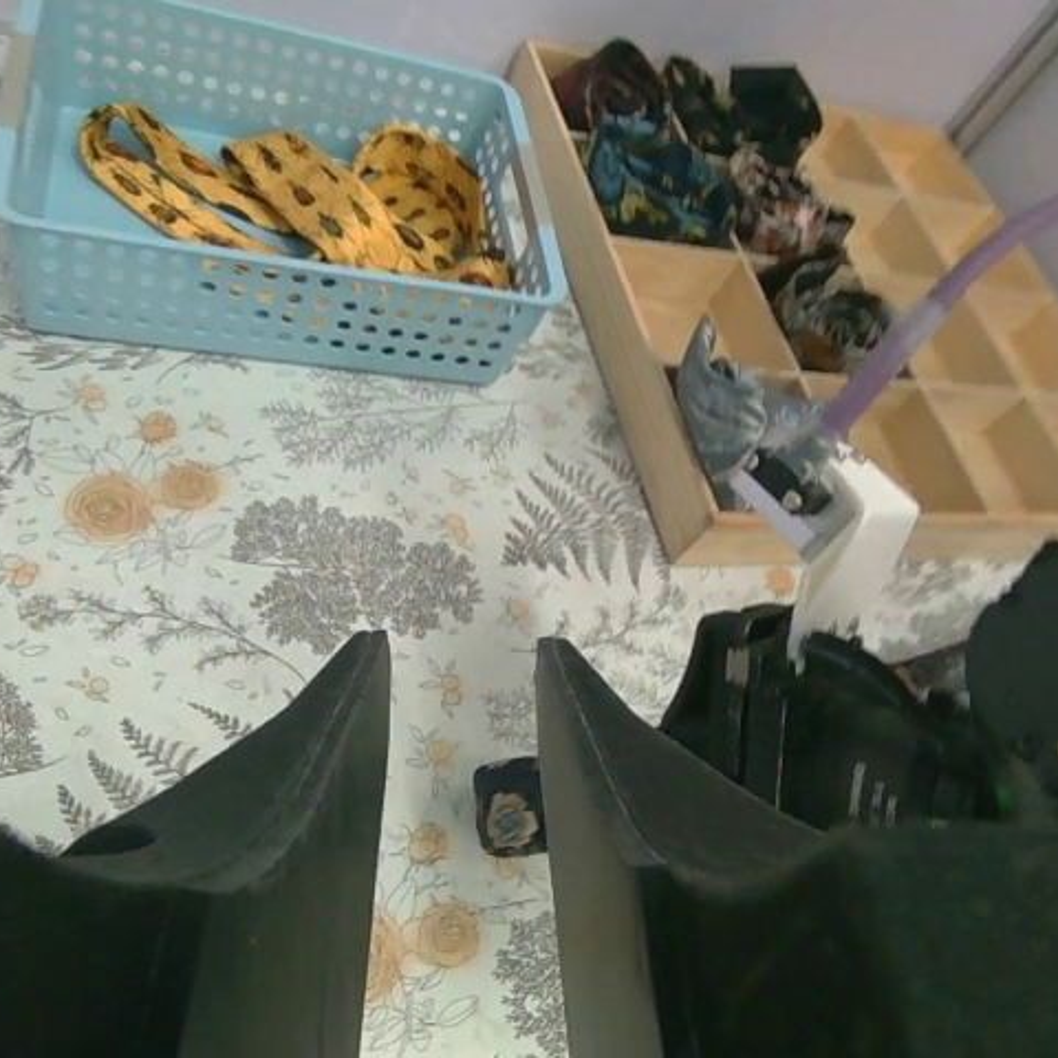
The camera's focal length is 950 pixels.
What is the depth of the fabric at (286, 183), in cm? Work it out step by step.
True size ~ 25.1 cm
Endpoints: (79, 153), (485, 212)
Size in pixels = sqrt((485 - 79)**2 + (212 - 153)**2) = 410 px
Distance from the camera = focal length * true size / size in pixels = 950 * 25.1 / 410 = 58.2 cm
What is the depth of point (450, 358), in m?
0.556
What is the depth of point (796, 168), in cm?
75.2
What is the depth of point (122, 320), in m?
0.496
